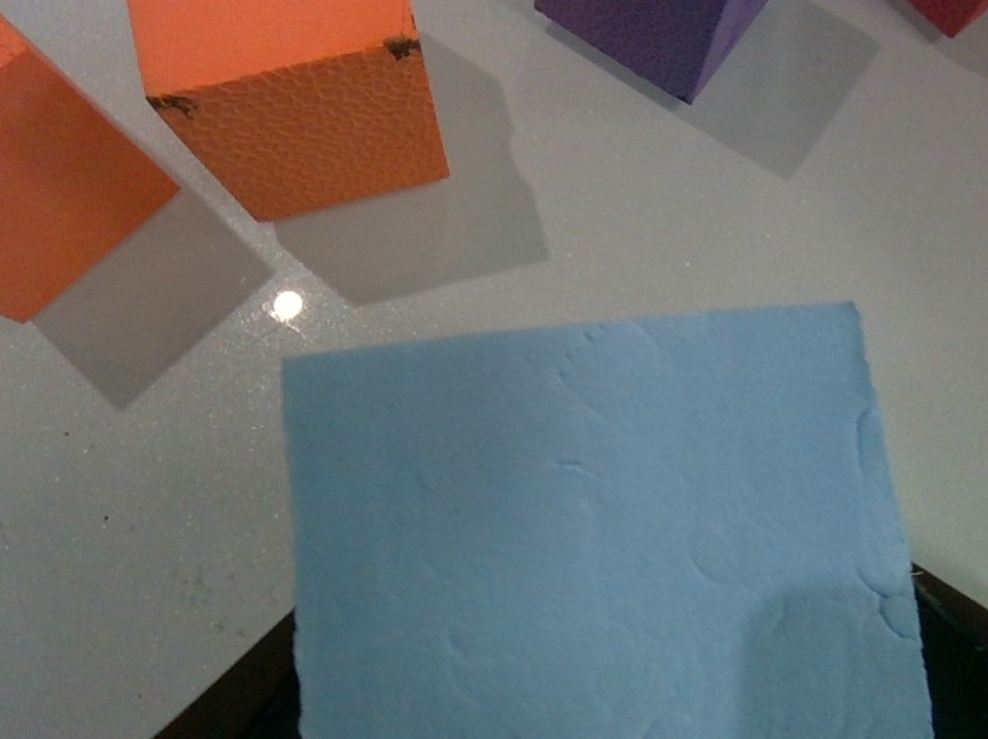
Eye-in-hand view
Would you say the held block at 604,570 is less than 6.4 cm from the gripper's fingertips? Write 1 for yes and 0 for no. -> 1
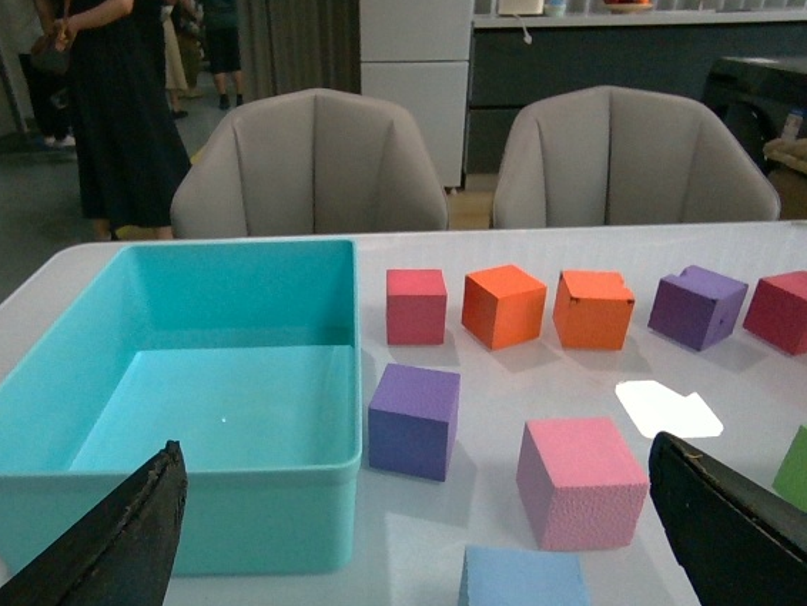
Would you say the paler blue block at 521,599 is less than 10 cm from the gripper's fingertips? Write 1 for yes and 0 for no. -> 0
